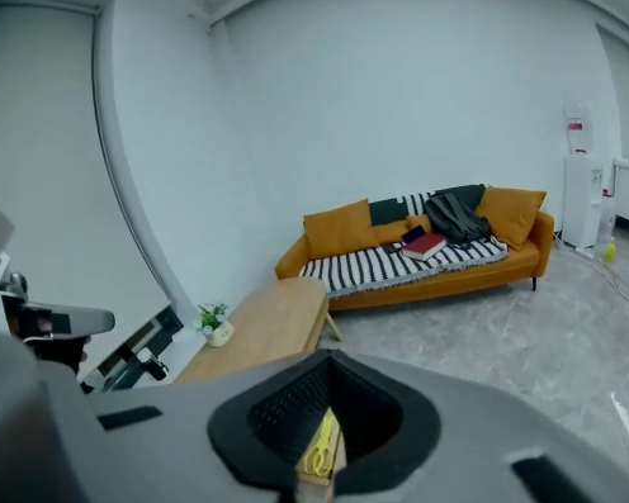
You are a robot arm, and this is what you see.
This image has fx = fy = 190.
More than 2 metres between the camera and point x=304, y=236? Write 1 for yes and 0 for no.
0
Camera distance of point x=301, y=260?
1.35 metres
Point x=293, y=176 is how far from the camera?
1.53 metres
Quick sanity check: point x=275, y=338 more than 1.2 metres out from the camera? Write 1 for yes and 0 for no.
0
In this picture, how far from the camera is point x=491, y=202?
0.99 metres
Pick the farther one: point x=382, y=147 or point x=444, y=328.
point x=382, y=147
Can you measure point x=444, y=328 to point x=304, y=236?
1.17 metres
